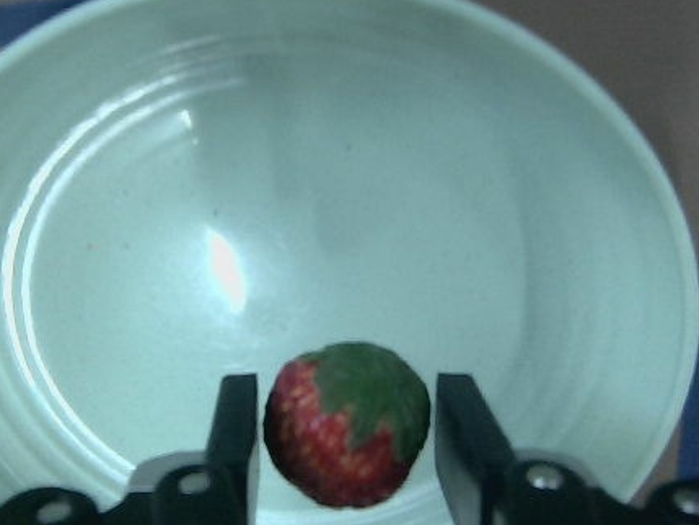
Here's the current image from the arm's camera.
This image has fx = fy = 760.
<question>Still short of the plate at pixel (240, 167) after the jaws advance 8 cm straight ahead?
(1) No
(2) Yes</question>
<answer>1</answer>
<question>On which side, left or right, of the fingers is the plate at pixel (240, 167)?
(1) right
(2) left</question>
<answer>2</answer>
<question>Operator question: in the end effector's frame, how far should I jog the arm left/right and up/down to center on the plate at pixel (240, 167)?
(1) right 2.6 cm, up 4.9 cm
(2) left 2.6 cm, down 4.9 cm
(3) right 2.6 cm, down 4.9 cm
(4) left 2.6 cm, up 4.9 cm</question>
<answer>4</answer>
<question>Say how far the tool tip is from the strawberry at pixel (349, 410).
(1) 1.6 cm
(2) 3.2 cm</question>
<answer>1</answer>
